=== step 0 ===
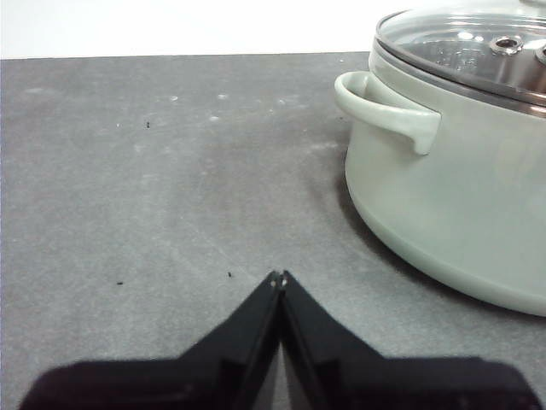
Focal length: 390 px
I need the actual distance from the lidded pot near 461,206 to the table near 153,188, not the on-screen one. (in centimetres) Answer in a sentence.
The lidded pot near 461,206 and the table near 153,188 sit about 25.4 centimeters from each other.

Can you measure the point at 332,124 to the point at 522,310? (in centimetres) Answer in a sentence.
The distance from the point at 332,124 to the point at 522,310 is 30.2 centimeters.

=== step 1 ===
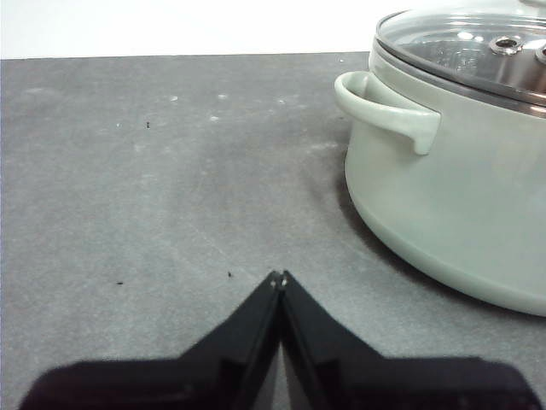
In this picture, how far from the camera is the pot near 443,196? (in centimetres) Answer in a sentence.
In camera coordinates, the pot near 443,196 has a depth of 21.7 centimeters.

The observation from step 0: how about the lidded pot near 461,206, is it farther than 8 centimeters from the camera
Yep

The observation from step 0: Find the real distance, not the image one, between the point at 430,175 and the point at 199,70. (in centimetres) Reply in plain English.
Straight-line distance, the point at 430,175 to the point at 199,70: 49.6 centimeters.

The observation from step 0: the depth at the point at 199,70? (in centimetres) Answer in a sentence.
Along the camera's viewing axis, the point at 199,70 is 62.0 centimeters out.

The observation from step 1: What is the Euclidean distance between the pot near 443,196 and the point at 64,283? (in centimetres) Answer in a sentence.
Going straight from the pot near 443,196 to the point at 64,283 covers 24.4 centimeters.

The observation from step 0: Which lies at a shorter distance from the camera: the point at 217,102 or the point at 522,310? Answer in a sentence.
The point at 217,102 and the point at 522,310 differ in depth, and the closer of them is the point at 522,310.

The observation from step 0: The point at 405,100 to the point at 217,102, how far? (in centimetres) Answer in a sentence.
In the real scene, the point at 405,100 and the point at 217,102 are separated by 34.4 centimeters, point to point.

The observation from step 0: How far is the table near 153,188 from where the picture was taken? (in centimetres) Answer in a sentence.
In camera coordinates, the table near 153,188 has a depth of 35.0 centimeters.

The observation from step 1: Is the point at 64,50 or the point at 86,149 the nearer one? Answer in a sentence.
Depth-wise, of the point at 64,50 and the point at 86,149, the nearer is the point at 86,149.

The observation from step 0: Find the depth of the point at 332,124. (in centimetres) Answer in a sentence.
The point at 332,124 sits 47.2 centimeters from the camera.

